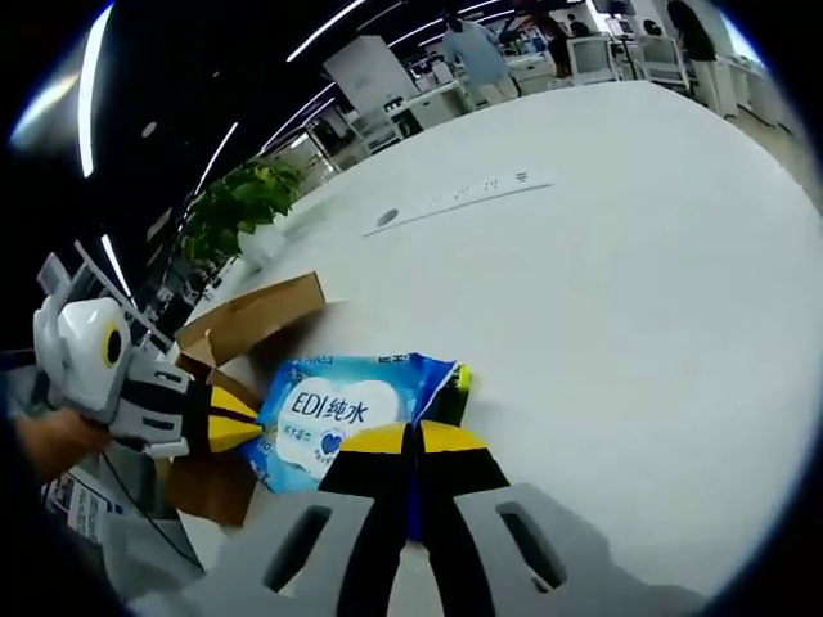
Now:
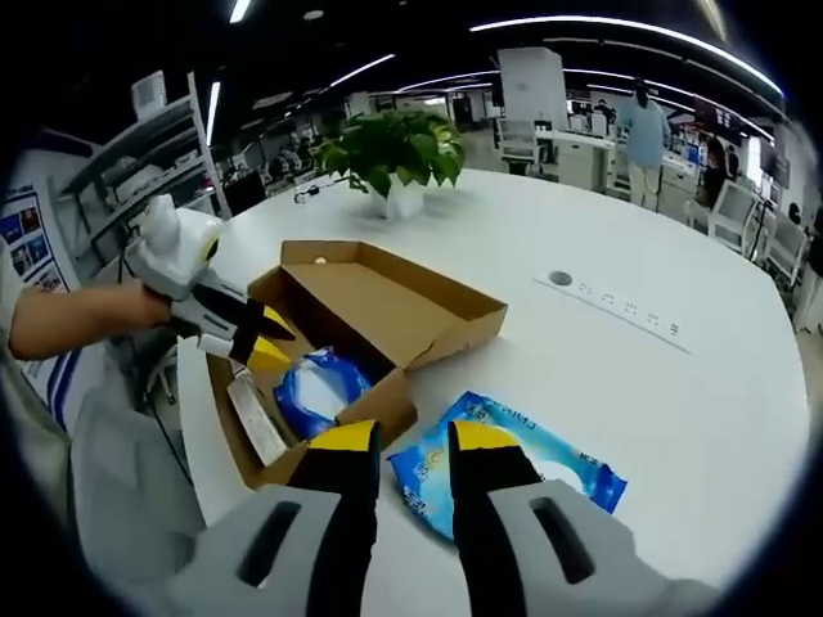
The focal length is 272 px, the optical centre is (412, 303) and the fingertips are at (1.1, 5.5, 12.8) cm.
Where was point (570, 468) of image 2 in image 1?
[375, 379]
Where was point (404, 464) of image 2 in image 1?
[252, 447]
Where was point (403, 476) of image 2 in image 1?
[251, 457]
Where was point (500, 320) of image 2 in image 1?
[316, 290]
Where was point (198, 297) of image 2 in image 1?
[130, 397]
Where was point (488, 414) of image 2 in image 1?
[303, 373]
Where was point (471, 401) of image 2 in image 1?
[288, 371]
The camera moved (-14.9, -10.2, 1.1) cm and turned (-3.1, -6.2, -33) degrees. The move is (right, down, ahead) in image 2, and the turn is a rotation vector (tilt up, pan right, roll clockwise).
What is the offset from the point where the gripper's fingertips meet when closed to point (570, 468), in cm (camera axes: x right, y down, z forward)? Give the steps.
In image 1: (375, 379)
Lens distortion: too large to triangulate
Depth by eye ~ 15.7 cm
Right of the camera ~ 12.3 cm
Down from the camera ~ 12.9 cm
From the fingertips = (right, down, depth) - fingertips = (12.3, 12.9, 15.7) - (1.1, 5.5, 12.8) = (11.2, 7.4, 2.9) cm
Between the fingers? no
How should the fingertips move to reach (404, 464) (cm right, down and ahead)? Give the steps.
In image 1: (252, 447)
Lens distortion: too large to triangulate
Depth by eye ~ 18.1 cm
Right of the camera ~ -0.6 cm
Down from the camera ~ 12.3 cm
From the fingertips = (right, down, depth) - fingertips = (-0.6, 12.3, 18.1) - (1.1, 5.5, 12.8) = (-1.7, 6.8, 5.3) cm
Between the fingers? no
